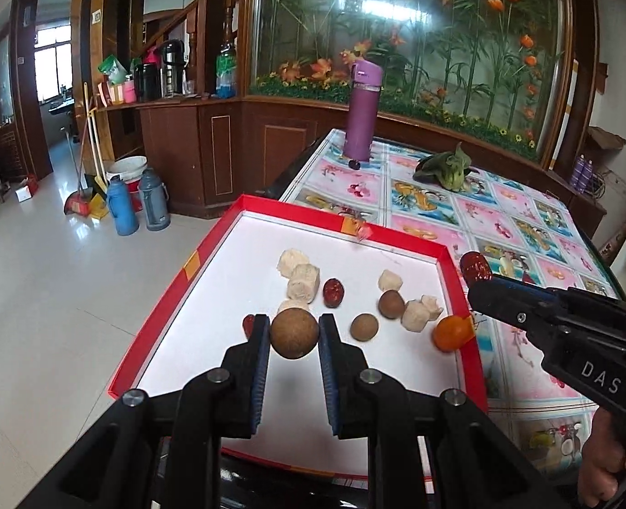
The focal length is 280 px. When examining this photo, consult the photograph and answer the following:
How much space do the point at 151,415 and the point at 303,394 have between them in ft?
0.449

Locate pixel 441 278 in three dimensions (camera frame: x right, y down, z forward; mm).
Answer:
(153, 28, 306)

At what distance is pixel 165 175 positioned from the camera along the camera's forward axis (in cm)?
146.7

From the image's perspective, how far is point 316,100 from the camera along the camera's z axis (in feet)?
4.158

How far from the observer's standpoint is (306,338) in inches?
4.21

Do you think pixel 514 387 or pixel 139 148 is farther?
pixel 139 148

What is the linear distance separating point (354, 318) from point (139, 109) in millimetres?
1650

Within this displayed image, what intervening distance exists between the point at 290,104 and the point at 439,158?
3.365 feet

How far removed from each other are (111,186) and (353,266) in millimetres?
1538

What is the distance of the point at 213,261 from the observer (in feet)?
0.869

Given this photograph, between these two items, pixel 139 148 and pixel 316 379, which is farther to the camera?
pixel 139 148

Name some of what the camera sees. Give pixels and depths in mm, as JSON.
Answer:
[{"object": "red date", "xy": [334, 292], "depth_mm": 240}, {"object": "orange kumquat", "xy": [452, 333], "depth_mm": 216}, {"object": "leafy green vegetable", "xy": [447, 170], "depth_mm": 505}, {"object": "brown longan", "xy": [295, 333], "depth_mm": 106}, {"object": "shallow red-rimmed tray", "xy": [168, 304], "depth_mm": 196}, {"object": "purple flask", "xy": [362, 113], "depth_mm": 523}]

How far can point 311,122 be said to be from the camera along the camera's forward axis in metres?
1.305

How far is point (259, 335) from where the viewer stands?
101 millimetres

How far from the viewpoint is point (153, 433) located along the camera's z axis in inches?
2.28

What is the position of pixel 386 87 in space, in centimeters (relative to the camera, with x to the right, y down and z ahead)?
(39.2, -85.2, 121.8)

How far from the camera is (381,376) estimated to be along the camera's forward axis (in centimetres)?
7.9

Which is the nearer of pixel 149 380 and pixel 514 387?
pixel 149 380
